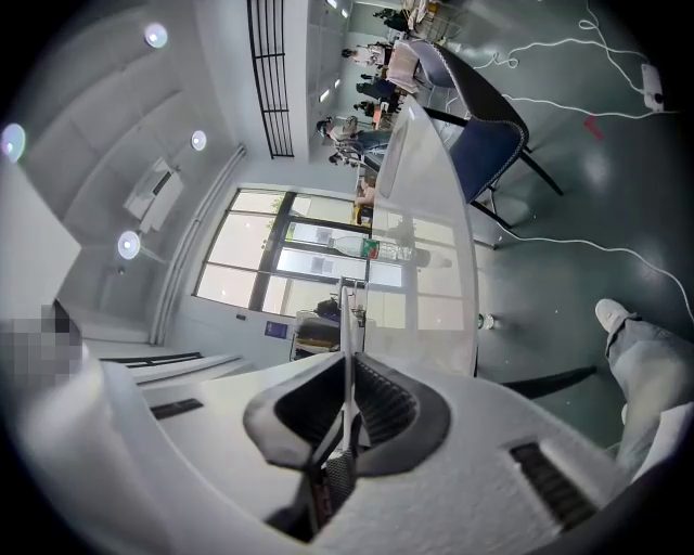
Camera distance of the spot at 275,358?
~2847 millimetres
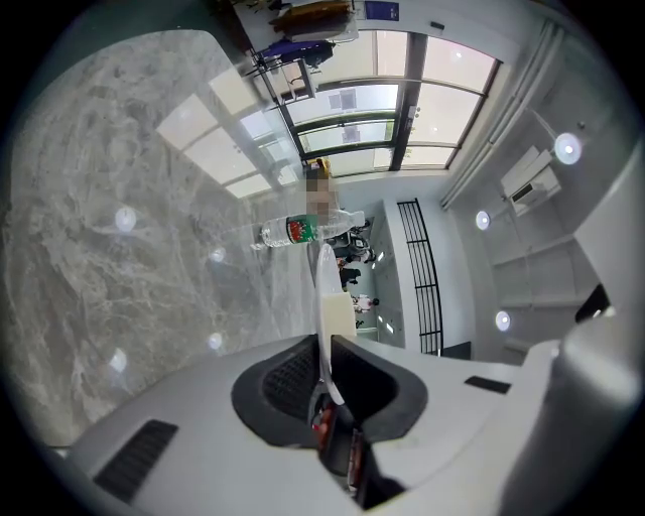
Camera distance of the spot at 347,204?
~5000 millimetres
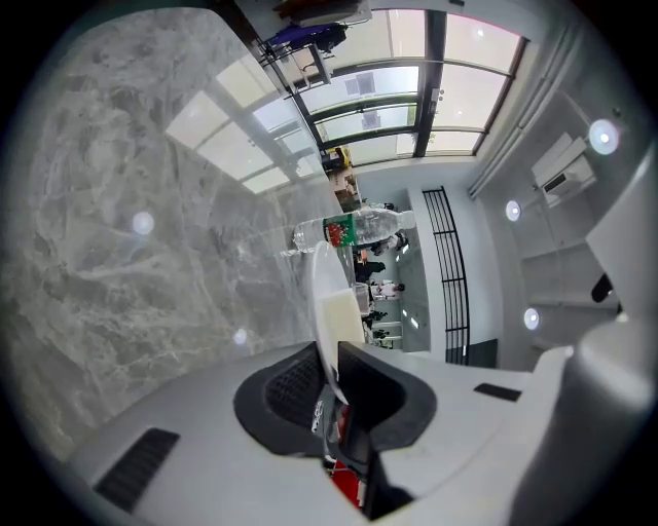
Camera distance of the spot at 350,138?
~3018 millimetres
